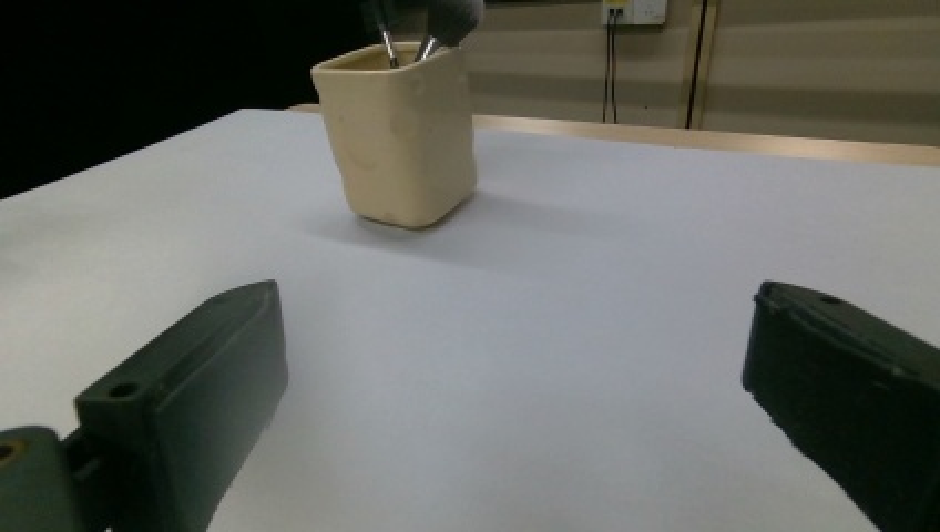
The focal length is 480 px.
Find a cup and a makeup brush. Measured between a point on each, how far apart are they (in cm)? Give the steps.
Cup: at (395, 109), depth ≈ 28.4 cm
Makeup brush: at (448, 27), depth ≈ 29.9 cm
Offset across the image ≈ 6.4 cm
Depth offset = 29.9 − 28.4 = 1.5 cm
Total distance = √(offset across the image² + depth offset²) = √(6.4² + 1.5²) = 6.6 cm
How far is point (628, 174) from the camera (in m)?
0.37
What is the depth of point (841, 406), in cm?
7.0
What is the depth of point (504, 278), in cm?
28.1
